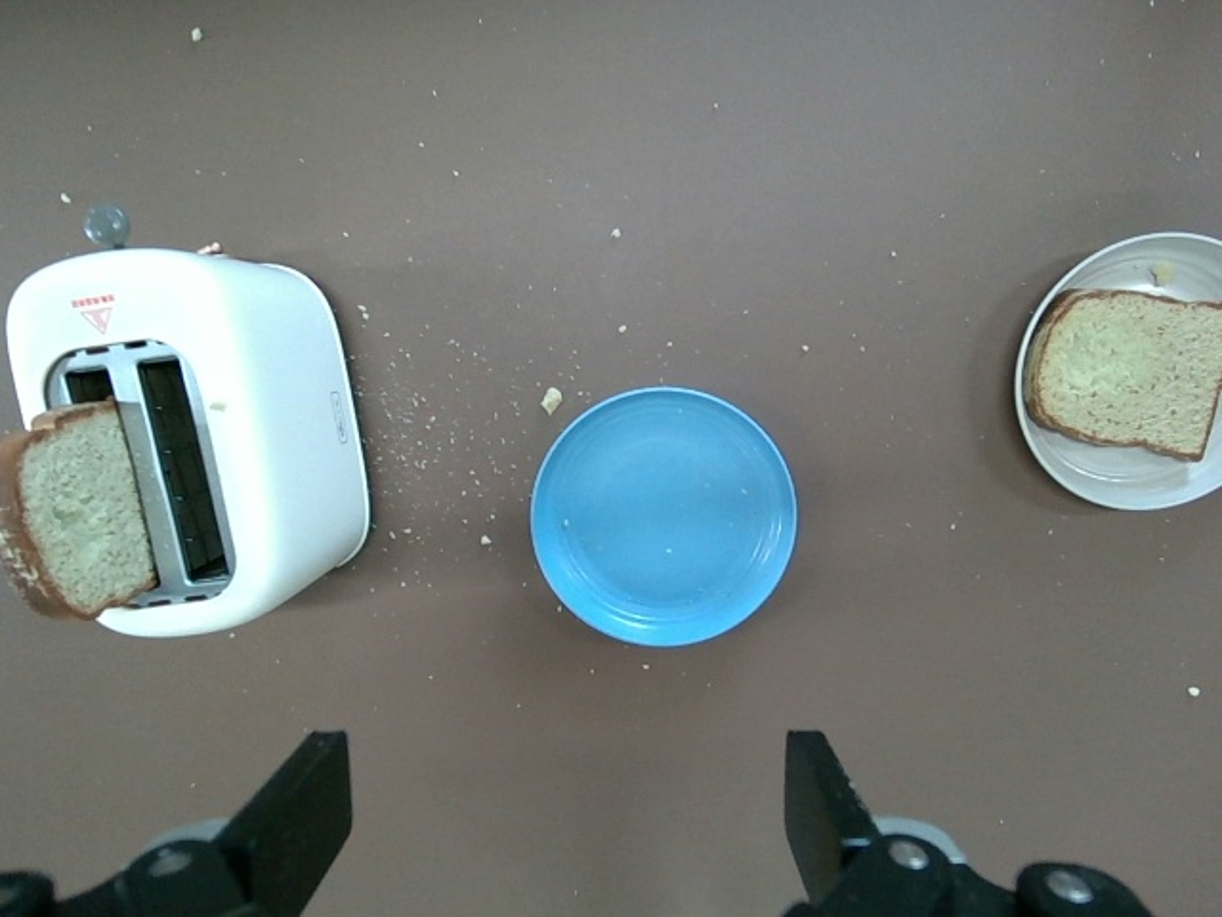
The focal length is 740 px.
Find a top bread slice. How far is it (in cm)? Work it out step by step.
Location: (1121, 371)
Edges: (1111, 444), (1139, 292)
Apparent size = √((1139 − 1111)² + (444 − 292)²) = 155 px
True size ≈ 10.9 cm
Depth = focal length × true size / apparent size = 740 × 10.9 / 155 = 52.0 cm
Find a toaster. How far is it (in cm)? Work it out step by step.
Location: (218, 352)
Edges: (155, 248), (230, 627)
Apparent size = √((230 − 155)² + (627 − 248)²) = 386 px
True size ≈ 21.5 cm
Depth = focal length × true size / apparent size = 740 × 21.5 / 386 = 41.2 cm
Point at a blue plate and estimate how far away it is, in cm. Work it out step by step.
Location: (663, 505)
Edges: (531, 516), (795, 516)
Apparent size = 795 − 531 = 264 px
True size ≈ 19.6 cm
Depth = focal length × true size / apparent size = 740 × 19.6 / 264 = 54.9 cm
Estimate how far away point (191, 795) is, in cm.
62.2
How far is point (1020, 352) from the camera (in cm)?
52.5
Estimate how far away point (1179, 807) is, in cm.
60.4
